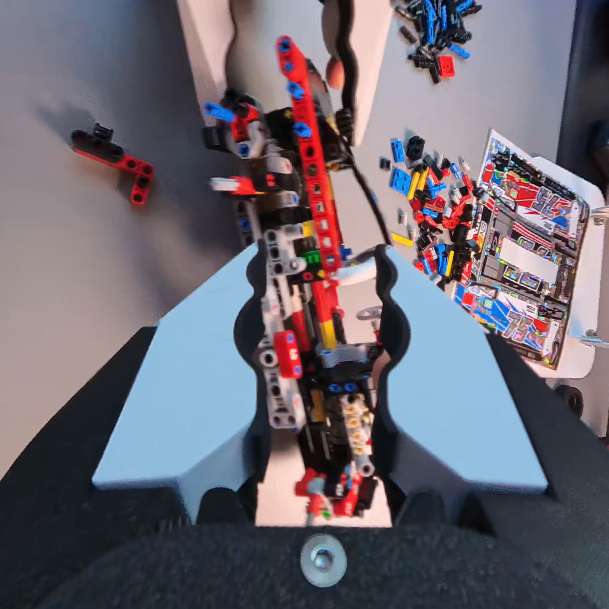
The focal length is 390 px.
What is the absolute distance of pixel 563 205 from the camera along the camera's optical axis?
395mm

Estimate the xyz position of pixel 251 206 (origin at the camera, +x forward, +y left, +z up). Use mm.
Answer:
(183, 24, 46)

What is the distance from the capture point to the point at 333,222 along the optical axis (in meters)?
0.174

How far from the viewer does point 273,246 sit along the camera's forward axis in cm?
18.3

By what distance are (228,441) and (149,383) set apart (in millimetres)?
23

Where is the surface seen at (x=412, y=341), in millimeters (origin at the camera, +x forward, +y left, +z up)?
(89, -25, -8)

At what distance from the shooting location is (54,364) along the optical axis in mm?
207

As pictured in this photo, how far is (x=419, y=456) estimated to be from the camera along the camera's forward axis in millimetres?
69

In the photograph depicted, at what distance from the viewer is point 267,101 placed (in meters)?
0.252

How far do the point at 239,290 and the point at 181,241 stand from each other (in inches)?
5.51

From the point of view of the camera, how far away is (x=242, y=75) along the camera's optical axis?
24.3 cm

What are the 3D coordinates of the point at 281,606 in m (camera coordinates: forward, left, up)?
(0.048, 0.002, -0.035)

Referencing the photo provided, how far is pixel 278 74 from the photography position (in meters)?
0.254

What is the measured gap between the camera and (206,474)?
0.221 feet

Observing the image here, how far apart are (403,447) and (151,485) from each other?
0.042m
